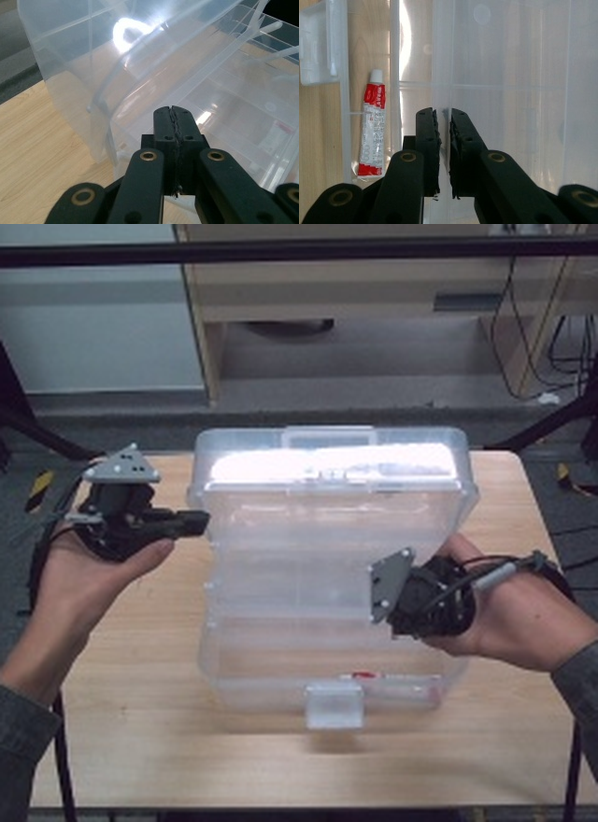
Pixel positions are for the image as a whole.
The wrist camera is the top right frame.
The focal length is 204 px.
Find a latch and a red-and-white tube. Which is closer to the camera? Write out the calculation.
Latch: pixel (321, 45), depth ≈ 17.3 cm
Red-and-white tube: pixel (372, 128), depth ≈ 21.2 cm
Compare the depths: 17.3 < 21.2
Answer: latch
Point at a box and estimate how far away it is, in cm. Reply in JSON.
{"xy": [505, 93], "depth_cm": 17.9}
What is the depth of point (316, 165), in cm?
23.0
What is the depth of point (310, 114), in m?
0.23
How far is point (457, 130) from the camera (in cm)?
8.6
